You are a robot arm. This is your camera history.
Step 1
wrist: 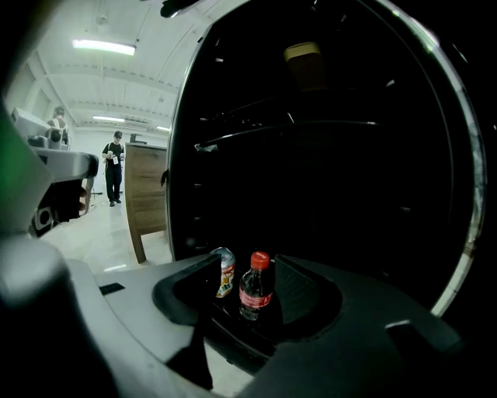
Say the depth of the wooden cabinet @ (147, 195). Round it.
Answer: 60 centimeters.
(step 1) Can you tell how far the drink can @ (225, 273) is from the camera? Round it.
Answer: 21 centimeters.
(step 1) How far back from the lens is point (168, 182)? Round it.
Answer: 18 centimeters.
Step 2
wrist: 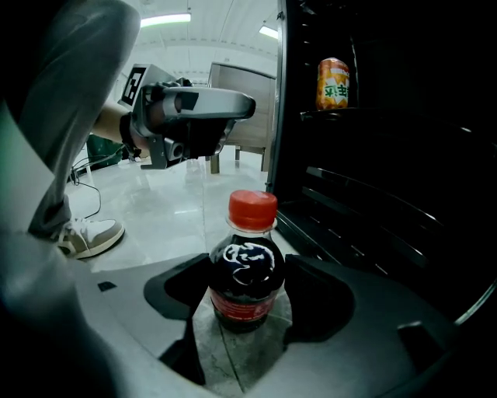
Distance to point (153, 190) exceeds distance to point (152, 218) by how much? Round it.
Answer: 17 centimeters.
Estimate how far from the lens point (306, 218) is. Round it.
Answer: 22 centimeters.
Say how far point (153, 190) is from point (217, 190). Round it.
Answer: 30 centimeters.
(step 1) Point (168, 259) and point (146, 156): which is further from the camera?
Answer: Point (168, 259).
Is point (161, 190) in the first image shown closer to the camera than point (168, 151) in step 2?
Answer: No.
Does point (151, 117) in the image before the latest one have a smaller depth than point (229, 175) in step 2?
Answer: No.
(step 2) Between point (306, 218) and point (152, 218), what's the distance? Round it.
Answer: 40 centimeters.
